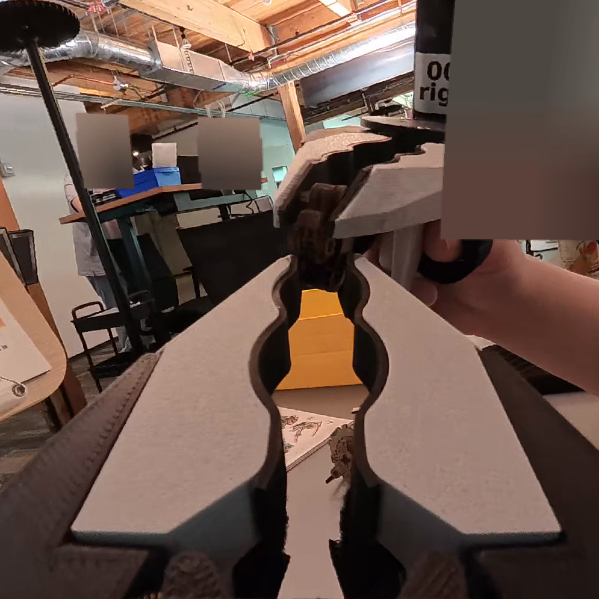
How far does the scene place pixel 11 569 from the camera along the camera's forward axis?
0.06 meters

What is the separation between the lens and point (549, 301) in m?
0.28

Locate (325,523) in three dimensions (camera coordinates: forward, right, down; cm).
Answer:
(37.2, 2.2, 17.4)

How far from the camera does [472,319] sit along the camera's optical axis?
289mm

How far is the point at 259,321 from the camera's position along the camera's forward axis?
104 mm

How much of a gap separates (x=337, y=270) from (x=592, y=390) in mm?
265

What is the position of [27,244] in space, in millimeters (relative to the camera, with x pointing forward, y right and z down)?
(2777, -1481, -297)

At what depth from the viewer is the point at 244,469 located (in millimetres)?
73

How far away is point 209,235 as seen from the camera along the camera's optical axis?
4.416ft

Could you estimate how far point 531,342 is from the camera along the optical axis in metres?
0.30

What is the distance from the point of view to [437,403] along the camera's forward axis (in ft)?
0.27

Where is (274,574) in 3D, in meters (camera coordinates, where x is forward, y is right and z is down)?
(0.326, -0.015, 0.185)

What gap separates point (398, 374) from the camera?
89mm
